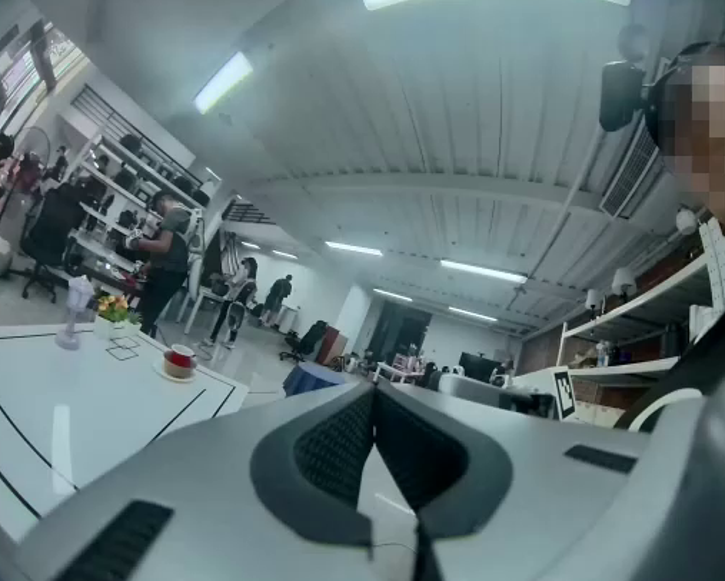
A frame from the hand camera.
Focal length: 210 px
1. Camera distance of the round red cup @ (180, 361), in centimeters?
55.8 centimeters.
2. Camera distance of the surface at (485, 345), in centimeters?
501.6 centimeters.
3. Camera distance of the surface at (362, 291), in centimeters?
551.1 centimeters.
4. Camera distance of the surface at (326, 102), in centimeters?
160.7 centimeters.
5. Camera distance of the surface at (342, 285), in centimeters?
545.4 centimeters.
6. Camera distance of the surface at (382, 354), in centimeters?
533.2 centimeters.
